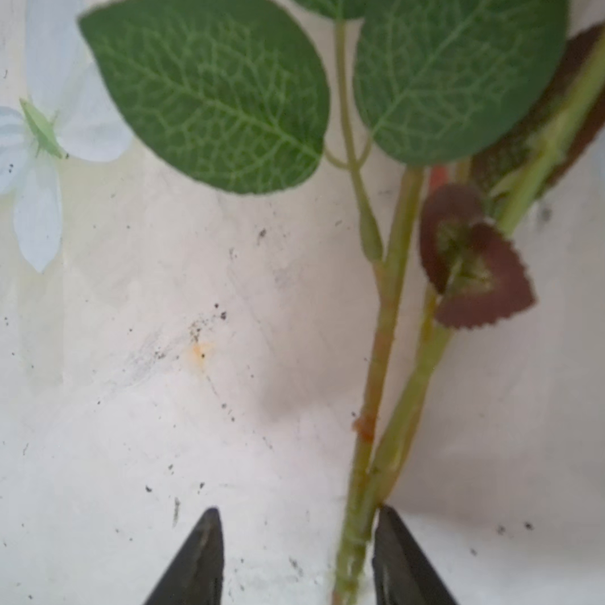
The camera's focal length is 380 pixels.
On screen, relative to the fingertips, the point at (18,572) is lower.
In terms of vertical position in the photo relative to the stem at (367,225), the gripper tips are further down.
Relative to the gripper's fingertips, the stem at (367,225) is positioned 0.017 meters to the right, 0.061 meters up and 0.033 meters forward.
